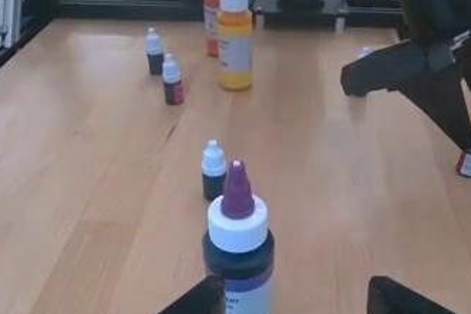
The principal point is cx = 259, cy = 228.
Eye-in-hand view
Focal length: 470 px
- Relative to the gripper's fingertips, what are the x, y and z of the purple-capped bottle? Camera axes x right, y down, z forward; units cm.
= (-1.9, -1.1, 9.6)
